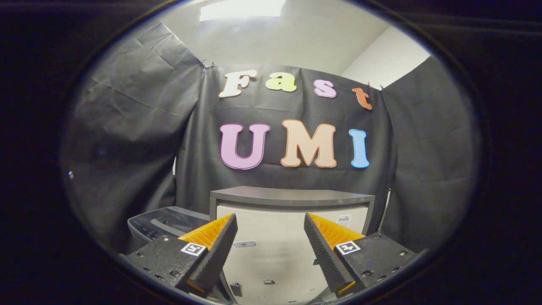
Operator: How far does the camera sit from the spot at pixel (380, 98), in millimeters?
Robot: About 783 mm
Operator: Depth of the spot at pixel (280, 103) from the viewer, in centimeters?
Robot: About 76.1 cm
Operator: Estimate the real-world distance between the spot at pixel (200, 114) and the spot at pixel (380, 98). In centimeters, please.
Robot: About 134.8 cm
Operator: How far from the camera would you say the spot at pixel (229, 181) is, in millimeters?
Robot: About 686 mm
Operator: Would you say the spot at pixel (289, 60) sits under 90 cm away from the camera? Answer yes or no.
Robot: No
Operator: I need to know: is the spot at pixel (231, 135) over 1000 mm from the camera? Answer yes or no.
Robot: No
